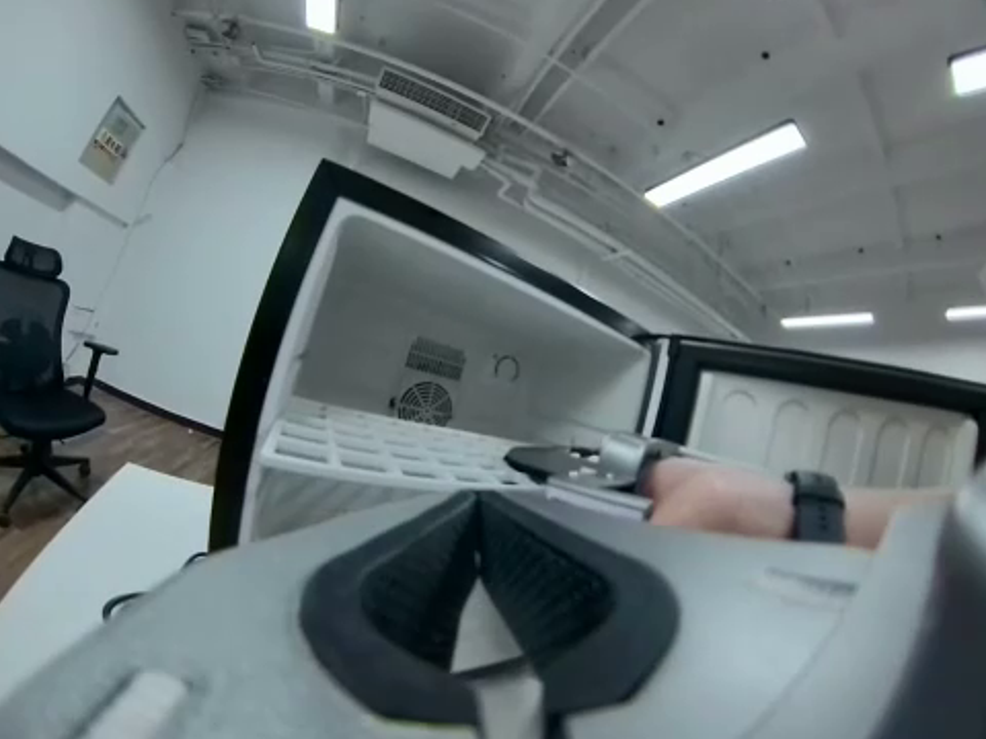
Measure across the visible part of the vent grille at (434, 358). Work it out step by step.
Actual size: about 8.6 cm
Edges: (409, 350), (464, 369)
Apparent size = sqrt((464 - 409)^2 + (369 - 350)^2) = 58 px
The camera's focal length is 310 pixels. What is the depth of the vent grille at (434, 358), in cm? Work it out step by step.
Distance = focal length * actual size / apparent size = 310 * 8.6 / 58 = 46.0 cm
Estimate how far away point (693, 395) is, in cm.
28.8
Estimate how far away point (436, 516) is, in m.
0.090
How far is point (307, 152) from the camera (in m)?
2.414
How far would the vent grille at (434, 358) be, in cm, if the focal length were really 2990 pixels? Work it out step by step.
Distance = focal length * actual size / apparent size = 2990 * 8.6 / 58 = 443.3 cm
